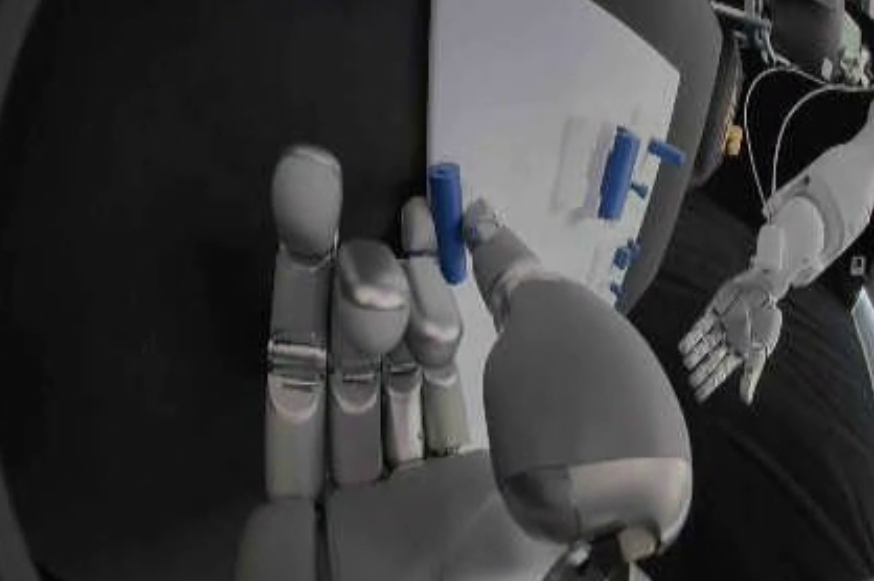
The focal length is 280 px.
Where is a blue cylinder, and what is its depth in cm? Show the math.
Pixel: (622, 164)
Edge pixels: (607, 217), (629, 132)
Size in pixels = √((629 - 607)² + (217 - 132)²) = 88 px
Actual size ≈ 5.8 cm
Depth = focal length × actual size / size in pixels = 280 × 5.8 / 88 = 18.5 cm
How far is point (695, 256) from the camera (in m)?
1.55
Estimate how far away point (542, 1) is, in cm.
12.1
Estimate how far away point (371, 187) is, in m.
0.12
